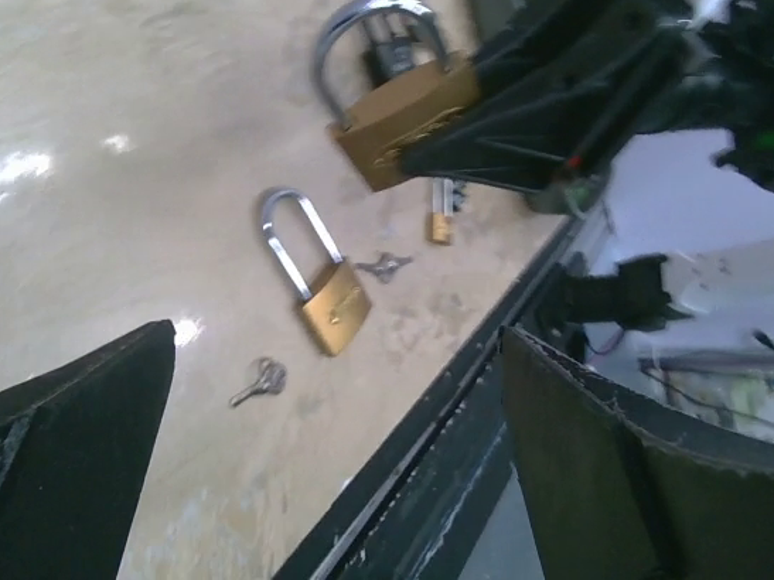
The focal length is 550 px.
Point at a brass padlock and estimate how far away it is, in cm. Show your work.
Position in the image: (336, 304)
Endpoints: (273, 190), (351, 337)
Span in the image = sqrt((351 - 273)^2 + (337 - 190)^2) = 166 px
Actual span ≈ 11.4 cm
Distance from the camera = focal length * actual span / span in the image = 550 * 11.4 / 166 = 37.8 cm
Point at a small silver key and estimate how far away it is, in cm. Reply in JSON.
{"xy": [273, 374], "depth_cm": 34.5}
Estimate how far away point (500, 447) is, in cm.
55.2
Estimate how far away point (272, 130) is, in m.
0.368
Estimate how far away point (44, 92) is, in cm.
25.6
